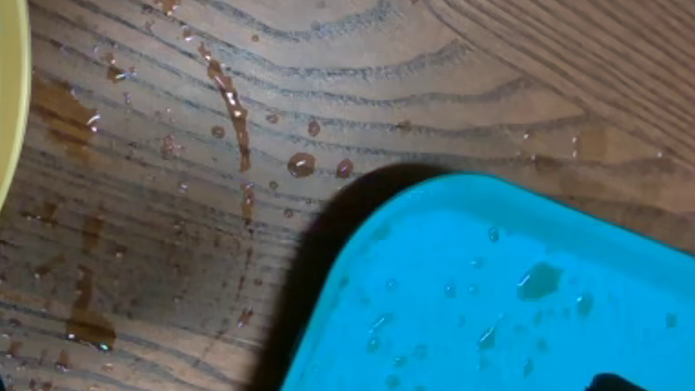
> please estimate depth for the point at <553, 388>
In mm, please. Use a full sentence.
The point at <553, 388> has a depth from the camera of 249 mm.
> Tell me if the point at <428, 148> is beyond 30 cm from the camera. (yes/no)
No.
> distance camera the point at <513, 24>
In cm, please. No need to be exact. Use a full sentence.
The point at <513, 24> is at a depth of 21 cm.
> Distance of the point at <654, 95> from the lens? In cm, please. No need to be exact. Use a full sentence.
From where the picture was taken, the point at <654, 95> is about 24 cm away.
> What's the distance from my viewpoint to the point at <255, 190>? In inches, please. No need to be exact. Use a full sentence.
Relative to the camera, the point at <255, 190> sits at a depth of 7 in.
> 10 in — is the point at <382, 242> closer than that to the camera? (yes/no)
Yes.
